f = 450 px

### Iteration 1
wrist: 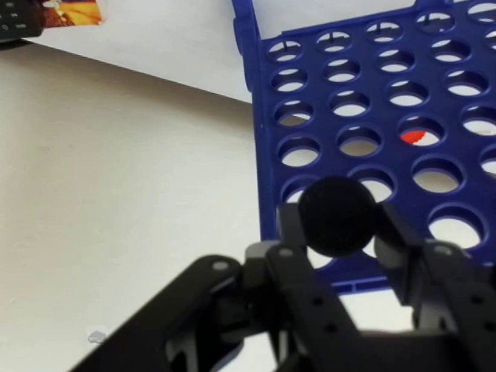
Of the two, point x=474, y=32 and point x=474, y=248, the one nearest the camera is point x=474, y=248.

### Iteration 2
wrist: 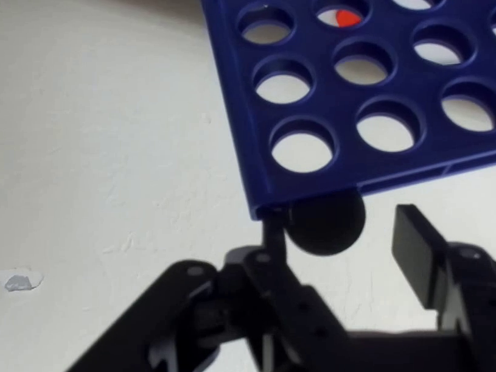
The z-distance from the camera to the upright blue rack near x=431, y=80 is 0.182 m.
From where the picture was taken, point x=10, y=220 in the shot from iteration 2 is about 0.282 m away.
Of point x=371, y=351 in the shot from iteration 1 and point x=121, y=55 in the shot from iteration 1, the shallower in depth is point x=371, y=351 in the shot from iteration 1.
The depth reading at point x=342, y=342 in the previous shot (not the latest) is 0.084 m.
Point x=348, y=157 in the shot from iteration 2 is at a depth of 0.170 m.
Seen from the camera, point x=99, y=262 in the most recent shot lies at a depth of 0.301 m.
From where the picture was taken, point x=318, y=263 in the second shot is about 0.394 m away.
